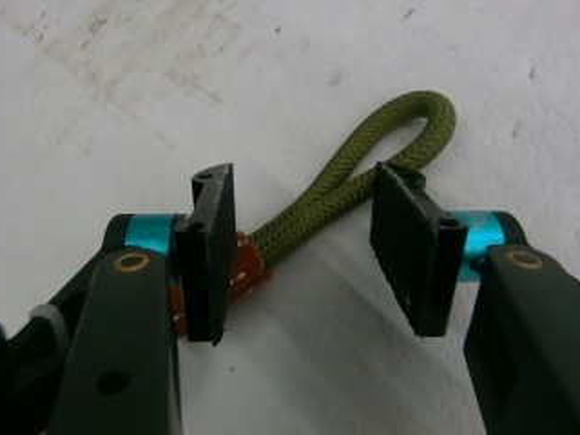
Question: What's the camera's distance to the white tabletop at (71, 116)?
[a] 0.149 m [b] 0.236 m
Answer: [a] 0.149 m

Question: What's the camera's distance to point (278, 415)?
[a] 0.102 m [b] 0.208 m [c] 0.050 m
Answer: [a] 0.102 m

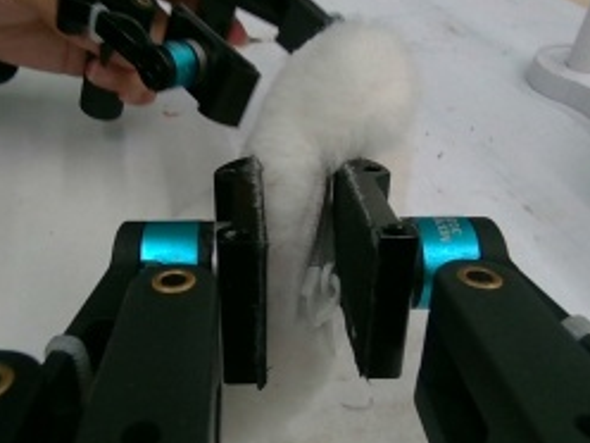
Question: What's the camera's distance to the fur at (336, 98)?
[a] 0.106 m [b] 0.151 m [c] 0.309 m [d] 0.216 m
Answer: [a] 0.106 m

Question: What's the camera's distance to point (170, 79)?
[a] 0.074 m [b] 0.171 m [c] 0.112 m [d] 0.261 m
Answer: [b] 0.171 m

